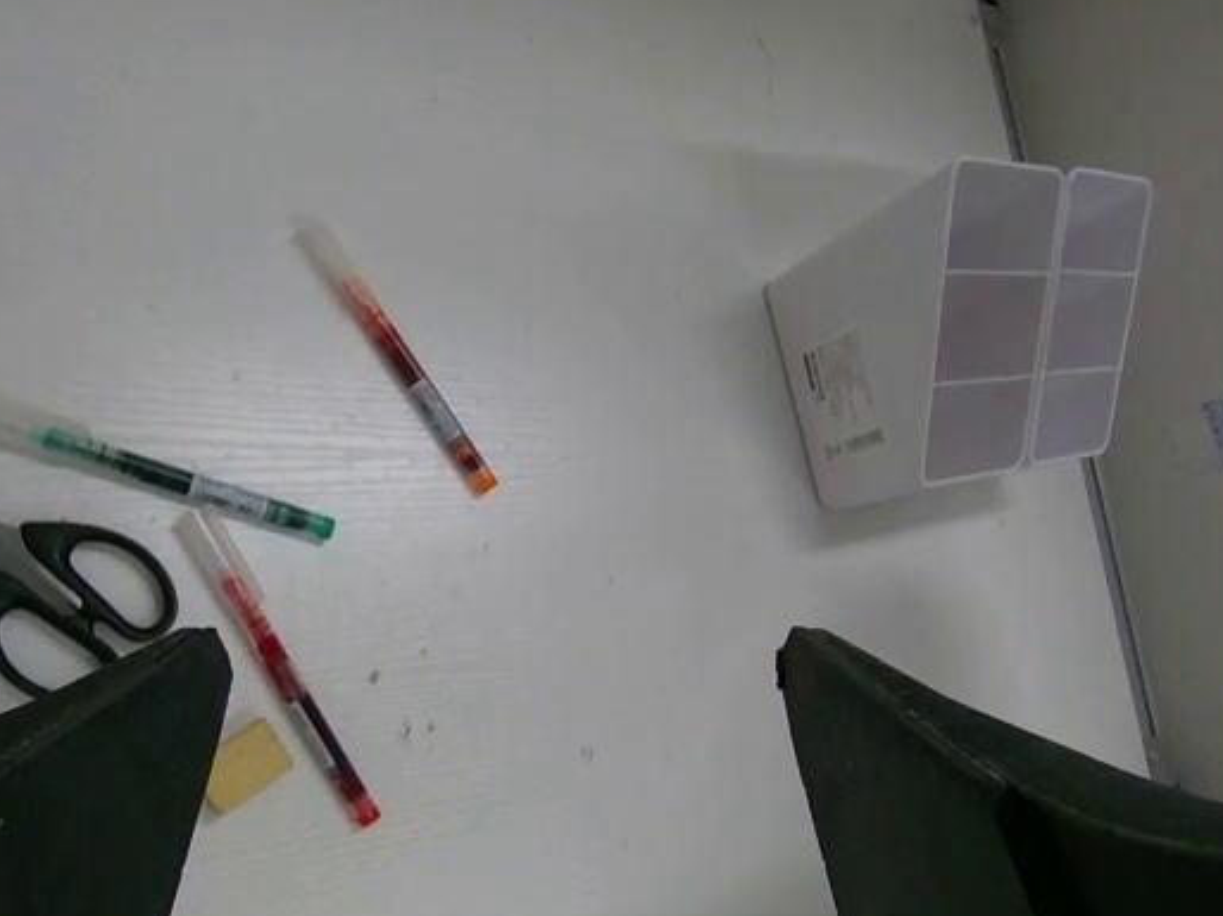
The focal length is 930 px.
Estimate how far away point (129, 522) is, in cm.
34.9
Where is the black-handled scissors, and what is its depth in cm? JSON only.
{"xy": [22, 567], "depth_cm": 32.5}
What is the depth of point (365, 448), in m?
0.40
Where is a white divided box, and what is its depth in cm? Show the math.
Location: (910, 324)
Opposite edges: (904, 193), (970, 476)
Span in pixels = √((970 − 904)² + (476 − 193)²) = 291 px
Real span ≈ 15.6 cm
Distance from the camera = focal length × real span / span in pixels = 930 × 15.6 / 291 = 49.9 cm
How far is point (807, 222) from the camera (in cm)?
58.1
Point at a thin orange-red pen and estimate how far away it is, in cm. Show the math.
Location: (320, 246)
Opposite edges: (303, 223), (492, 489)
Span in pixels = √((492 − 303)² + (489 − 223)²) = 326 px
Real span ≈ 14.3 cm
Distance from the camera = focal length × real span / span in pixels = 930 × 14.3 / 326 = 40.8 cm
